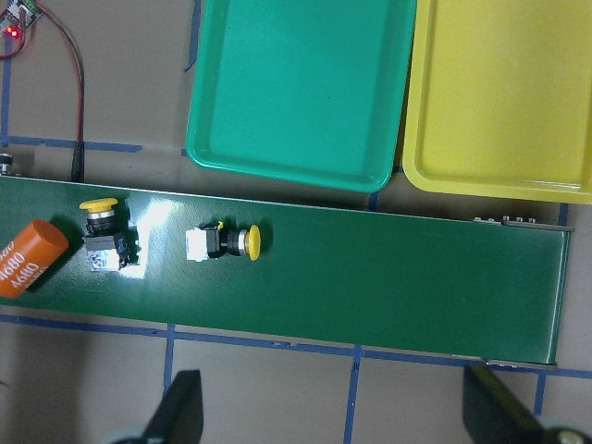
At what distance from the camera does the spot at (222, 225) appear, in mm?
481

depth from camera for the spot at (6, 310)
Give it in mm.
571

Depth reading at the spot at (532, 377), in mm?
546

